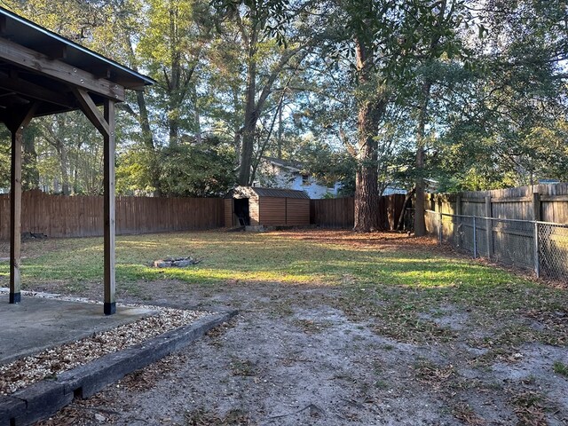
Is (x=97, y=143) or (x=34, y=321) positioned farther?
(x=97, y=143)

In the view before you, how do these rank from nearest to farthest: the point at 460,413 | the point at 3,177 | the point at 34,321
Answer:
the point at 460,413, the point at 34,321, the point at 3,177

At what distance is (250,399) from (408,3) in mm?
4447

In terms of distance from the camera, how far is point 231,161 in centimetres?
2433

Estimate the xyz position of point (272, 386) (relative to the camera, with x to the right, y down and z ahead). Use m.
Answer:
(-0.09, 1.34, 3.06)

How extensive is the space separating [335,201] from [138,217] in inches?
424

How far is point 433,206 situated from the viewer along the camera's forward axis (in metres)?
14.7

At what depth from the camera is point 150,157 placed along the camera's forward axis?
67.1ft

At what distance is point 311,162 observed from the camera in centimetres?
1766

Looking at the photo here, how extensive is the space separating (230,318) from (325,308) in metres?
1.30

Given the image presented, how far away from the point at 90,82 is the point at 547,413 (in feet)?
16.2

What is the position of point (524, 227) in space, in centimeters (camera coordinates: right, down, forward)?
(445, 27, 731)

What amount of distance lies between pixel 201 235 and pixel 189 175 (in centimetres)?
400

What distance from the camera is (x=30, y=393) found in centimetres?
252

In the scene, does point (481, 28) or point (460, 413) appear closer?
point (460, 413)

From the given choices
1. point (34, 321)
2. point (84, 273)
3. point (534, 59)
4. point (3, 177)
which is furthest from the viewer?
point (3, 177)

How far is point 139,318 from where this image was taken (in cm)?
437

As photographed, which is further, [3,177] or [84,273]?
[3,177]

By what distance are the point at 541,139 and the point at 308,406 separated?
42.4 ft

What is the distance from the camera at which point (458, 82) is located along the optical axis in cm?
1026

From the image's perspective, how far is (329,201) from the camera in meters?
23.4

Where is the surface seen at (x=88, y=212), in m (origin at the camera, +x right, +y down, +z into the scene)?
(-8.78, -0.02, 17.78)

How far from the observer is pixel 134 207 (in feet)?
64.5
